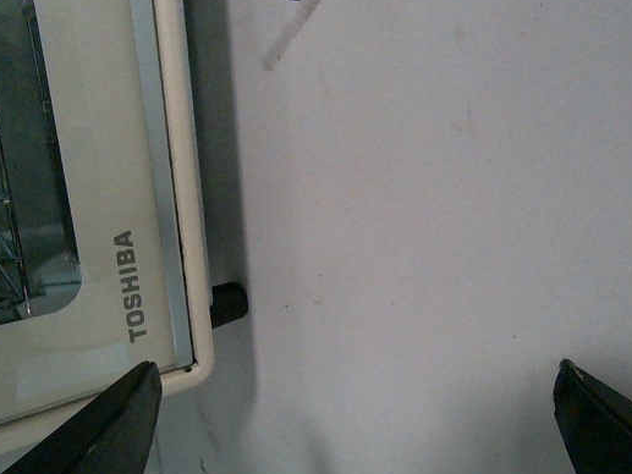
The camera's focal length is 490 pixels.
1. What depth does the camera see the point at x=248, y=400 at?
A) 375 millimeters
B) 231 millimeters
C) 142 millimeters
B
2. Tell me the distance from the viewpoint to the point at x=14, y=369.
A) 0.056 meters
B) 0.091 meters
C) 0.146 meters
C
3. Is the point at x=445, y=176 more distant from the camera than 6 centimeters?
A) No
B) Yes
B
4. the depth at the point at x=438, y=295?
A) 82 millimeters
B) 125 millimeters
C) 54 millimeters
B
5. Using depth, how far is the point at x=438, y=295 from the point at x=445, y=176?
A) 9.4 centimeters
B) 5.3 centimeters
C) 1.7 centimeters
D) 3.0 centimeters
D
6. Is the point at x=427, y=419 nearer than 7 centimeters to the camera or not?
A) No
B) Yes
A
